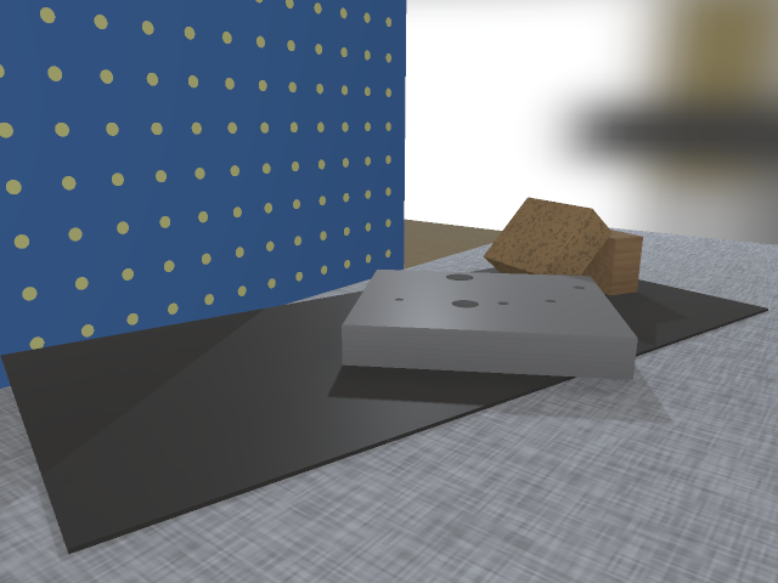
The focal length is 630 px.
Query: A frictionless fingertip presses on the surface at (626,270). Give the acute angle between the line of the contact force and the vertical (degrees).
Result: 90
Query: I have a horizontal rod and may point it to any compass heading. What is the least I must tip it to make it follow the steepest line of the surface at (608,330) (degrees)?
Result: 1
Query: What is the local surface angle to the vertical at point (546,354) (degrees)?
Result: 0
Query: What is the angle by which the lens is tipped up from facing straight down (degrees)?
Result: 75
